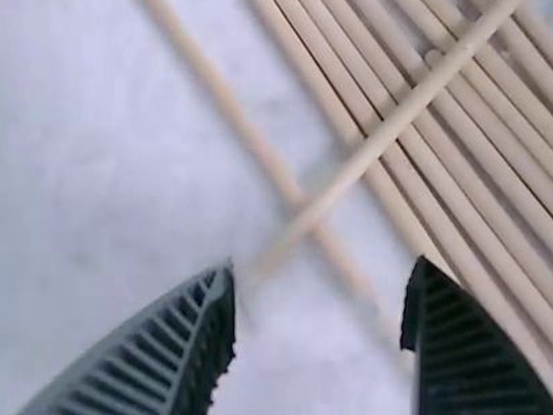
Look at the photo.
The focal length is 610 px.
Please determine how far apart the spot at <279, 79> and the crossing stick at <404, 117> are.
37 mm
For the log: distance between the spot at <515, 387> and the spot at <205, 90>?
117 mm
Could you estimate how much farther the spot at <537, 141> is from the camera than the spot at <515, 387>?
68 mm
